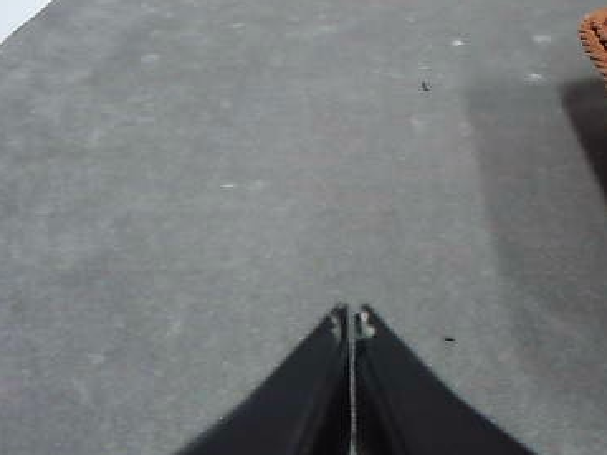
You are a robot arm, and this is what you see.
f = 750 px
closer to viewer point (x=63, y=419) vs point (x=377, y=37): point (x=63, y=419)
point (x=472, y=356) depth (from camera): 0.293 metres
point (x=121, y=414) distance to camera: 0.283 metres
